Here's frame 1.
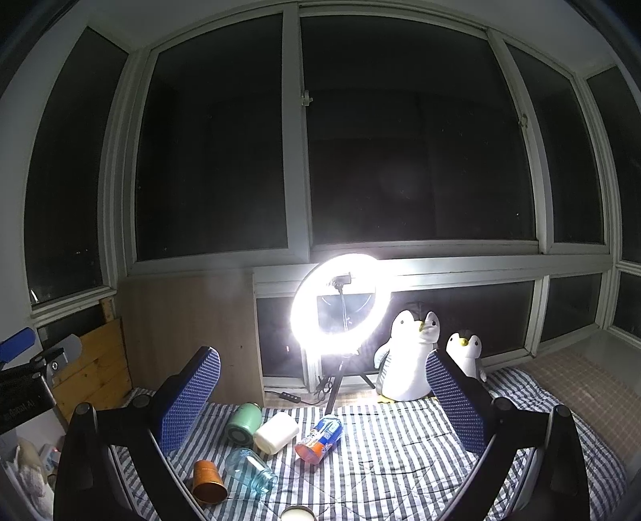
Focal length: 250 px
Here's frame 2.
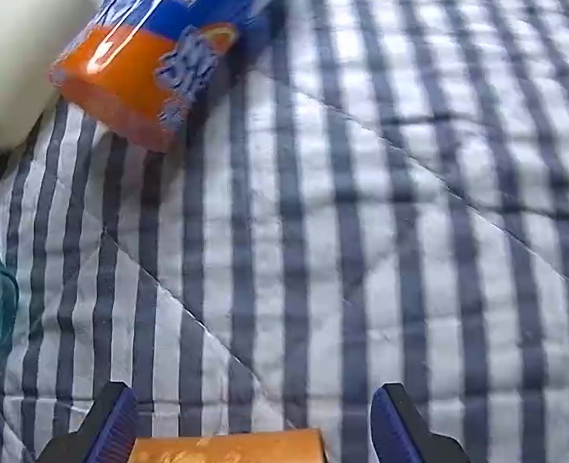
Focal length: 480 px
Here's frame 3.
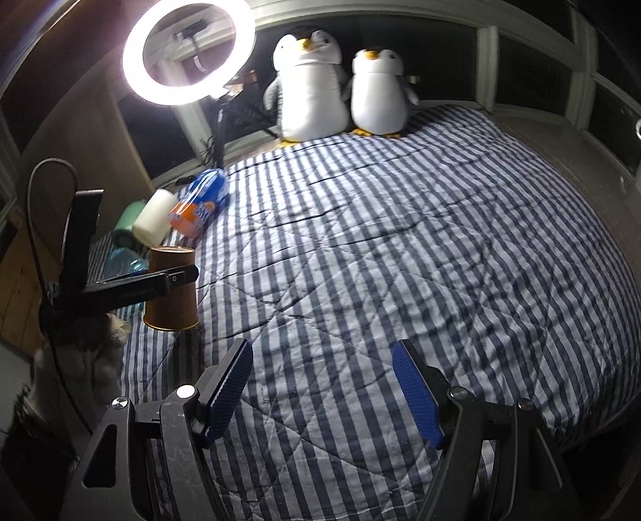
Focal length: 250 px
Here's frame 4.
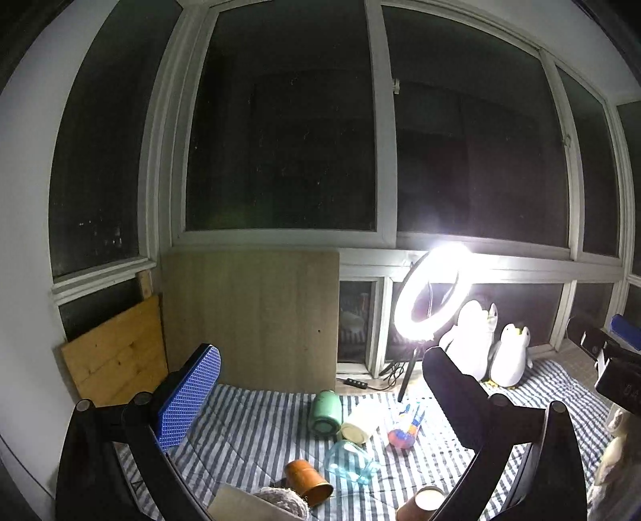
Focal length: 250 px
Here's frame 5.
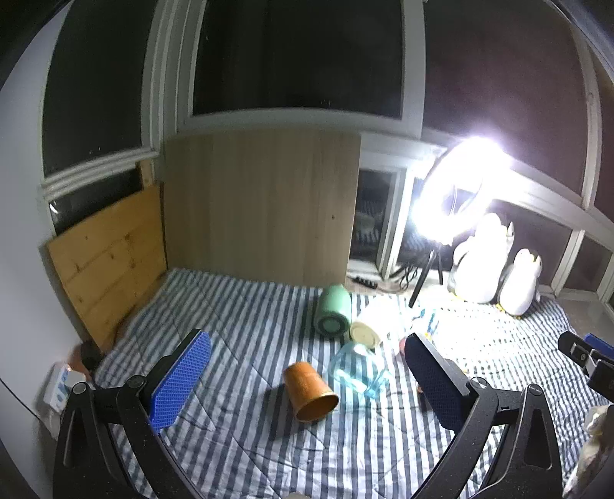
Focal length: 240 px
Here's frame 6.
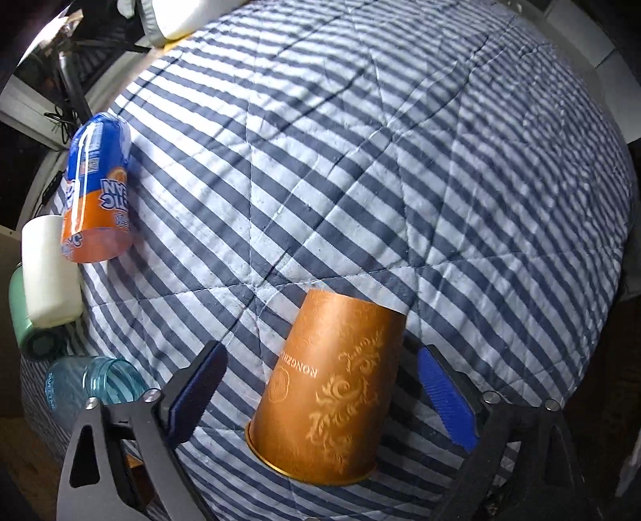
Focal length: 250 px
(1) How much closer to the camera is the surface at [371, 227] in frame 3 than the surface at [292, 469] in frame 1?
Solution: 0.101 meters
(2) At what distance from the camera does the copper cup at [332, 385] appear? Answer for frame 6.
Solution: 0.092 meters
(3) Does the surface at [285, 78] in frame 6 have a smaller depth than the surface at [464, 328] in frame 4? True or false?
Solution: true
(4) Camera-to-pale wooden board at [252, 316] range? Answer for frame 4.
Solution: 0.655 meters
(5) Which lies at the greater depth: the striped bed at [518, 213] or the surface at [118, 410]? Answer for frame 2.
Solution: the striped bed at [518, 213]
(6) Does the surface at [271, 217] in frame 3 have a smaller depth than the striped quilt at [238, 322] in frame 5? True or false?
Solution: true
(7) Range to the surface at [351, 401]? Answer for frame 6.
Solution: 0.091 meters
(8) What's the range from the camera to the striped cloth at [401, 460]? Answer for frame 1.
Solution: 0.418 meters
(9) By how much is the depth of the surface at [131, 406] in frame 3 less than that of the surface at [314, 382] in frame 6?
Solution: 0.034 meters
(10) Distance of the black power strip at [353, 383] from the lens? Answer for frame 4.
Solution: 0.713 meters
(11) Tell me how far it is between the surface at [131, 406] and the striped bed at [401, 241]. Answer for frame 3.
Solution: 0.312 meters
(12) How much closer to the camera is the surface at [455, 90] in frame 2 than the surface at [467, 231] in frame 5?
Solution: 0.417 meters
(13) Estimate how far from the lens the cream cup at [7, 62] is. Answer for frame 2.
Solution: 0.205 meters
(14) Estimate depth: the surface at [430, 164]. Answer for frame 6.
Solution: 0.154 meters
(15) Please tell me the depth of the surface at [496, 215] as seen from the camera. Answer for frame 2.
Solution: 0.171 meters
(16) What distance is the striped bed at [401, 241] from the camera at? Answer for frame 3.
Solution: 0.304 meters
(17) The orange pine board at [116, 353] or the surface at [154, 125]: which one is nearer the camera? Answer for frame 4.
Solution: the orange pine board at [116, 353]
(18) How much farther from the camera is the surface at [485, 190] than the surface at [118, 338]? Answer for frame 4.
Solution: 0.185 meters
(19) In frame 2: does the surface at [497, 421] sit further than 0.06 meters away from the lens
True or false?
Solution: true
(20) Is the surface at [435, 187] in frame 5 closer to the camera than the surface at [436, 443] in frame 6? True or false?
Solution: false
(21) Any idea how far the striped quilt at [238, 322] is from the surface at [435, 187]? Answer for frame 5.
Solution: 0.501 meters
